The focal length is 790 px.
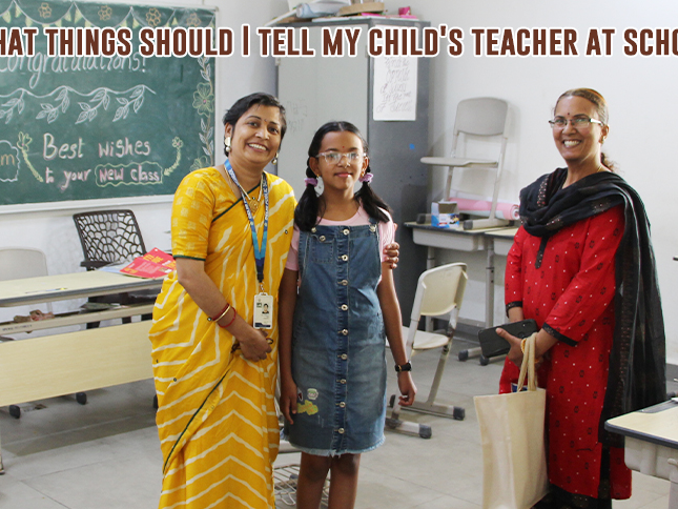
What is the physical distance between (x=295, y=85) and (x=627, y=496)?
438 centimetres

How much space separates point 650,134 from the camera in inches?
189

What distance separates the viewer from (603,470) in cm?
224

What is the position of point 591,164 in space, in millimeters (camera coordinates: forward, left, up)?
(2276, -726, 259)

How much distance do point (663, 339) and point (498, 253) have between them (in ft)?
10.5

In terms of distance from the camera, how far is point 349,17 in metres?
5.70

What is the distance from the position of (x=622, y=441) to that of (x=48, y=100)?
4.18 meters

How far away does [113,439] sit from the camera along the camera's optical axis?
375 centimetres

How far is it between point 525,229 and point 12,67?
3.74 metres

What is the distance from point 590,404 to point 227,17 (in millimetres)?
4681

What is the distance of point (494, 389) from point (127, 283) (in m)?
2.14

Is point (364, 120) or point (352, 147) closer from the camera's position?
point (352, 147)

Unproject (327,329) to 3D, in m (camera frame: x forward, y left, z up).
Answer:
(2.19, 0.03, -0.21)

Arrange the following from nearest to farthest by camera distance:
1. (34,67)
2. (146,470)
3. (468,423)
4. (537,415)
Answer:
(537,415)
(146,470)
(468,423)
(34,67)

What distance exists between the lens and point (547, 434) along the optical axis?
2.30m

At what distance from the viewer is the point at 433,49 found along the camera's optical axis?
5928 millimetres

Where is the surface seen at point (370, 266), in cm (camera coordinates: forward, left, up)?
(222, -9, -3)

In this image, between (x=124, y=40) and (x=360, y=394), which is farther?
(x=124, y=40)

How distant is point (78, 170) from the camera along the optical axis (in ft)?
17.2

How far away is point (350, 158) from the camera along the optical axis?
85.7 inches

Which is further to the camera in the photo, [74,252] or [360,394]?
[74,252]

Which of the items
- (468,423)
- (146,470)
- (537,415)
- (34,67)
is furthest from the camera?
(34,67)

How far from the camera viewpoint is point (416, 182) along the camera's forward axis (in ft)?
19.4
